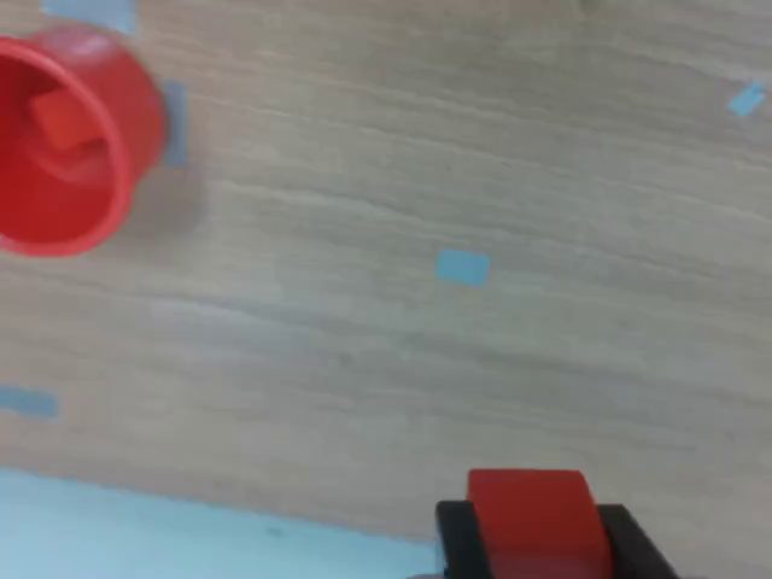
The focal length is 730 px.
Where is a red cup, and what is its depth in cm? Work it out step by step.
Position in the image: (59, 145)
Edges: (85, 24), (85, 250)
Apparent size = 250 - 24 = 226 px
True size ≈ 11.0 cm
Distance from the camera = focal length · true size / apparent size = 730 · 11.0 / 226 = 35.5 cm
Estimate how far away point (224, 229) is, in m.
0.40
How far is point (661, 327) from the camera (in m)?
0.41
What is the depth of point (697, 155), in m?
0.36
